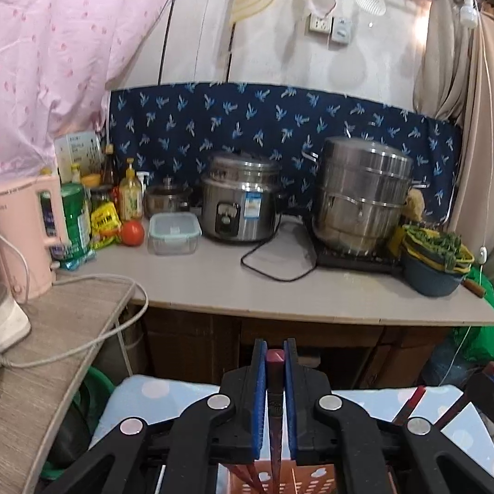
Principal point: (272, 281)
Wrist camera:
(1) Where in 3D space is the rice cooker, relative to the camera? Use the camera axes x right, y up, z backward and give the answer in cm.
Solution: (-10.2, 19.7, -79.9)
